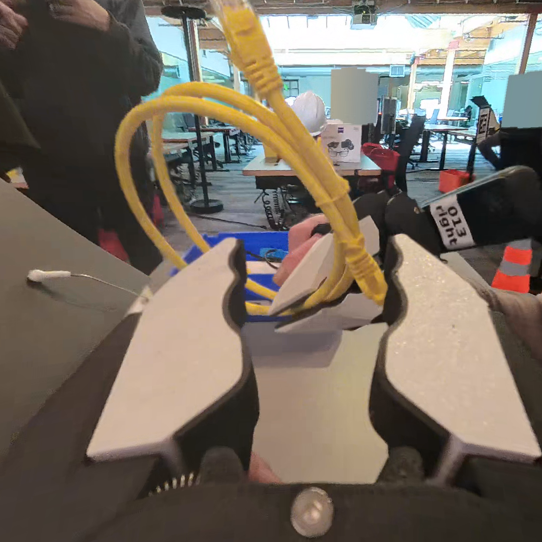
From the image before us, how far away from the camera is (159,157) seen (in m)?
0.196

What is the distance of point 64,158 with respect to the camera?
4.234 feet

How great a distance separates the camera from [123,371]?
0.079m

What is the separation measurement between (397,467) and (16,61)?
1435 mm

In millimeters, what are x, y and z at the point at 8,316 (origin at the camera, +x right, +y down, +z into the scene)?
(-182, 32, 278)

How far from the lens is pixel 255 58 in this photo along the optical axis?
124 millimetres

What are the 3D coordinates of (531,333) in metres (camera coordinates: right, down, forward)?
(0.325, 0.078, 0.396)

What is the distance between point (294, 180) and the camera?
6.554 feet

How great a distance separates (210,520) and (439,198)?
25.7cm

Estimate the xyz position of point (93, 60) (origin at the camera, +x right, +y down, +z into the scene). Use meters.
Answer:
(-0.523, -0.640, 1.149)

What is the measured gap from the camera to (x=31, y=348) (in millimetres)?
269

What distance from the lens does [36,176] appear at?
133.0cm

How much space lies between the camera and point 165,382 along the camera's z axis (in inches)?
2.97

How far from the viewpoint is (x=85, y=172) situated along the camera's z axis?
1337 millimetres

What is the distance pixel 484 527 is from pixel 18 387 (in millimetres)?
271
